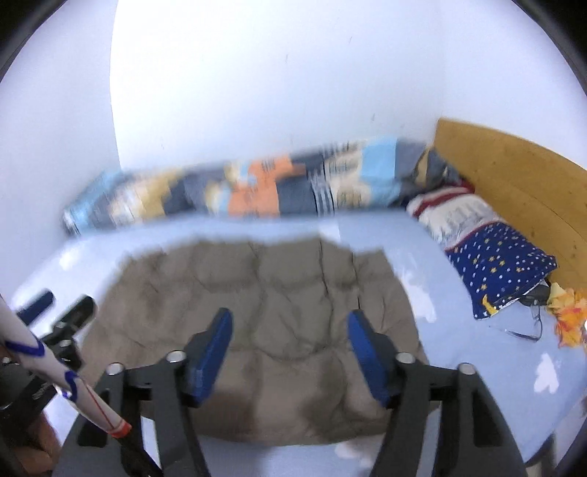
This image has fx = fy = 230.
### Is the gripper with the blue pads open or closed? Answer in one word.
Open

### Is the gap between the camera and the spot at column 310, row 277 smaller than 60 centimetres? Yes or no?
Yes.

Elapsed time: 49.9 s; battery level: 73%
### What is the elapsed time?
49.9 s

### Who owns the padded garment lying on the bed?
Can't tell from the photo

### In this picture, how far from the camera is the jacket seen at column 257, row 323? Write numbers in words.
Twenty-eight centimetres.

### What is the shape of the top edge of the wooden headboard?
Curved

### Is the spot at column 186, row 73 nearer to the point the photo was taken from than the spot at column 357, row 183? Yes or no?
No.

